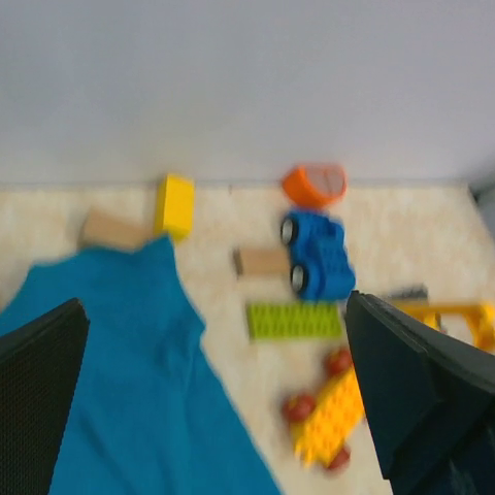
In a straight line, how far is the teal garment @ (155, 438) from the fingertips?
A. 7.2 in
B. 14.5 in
A. 7.2 in
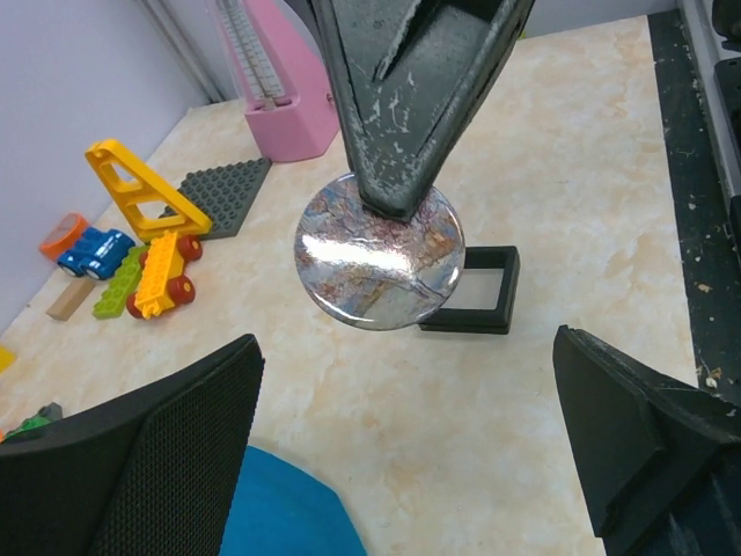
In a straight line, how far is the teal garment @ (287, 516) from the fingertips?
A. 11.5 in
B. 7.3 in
B. 7.3 in
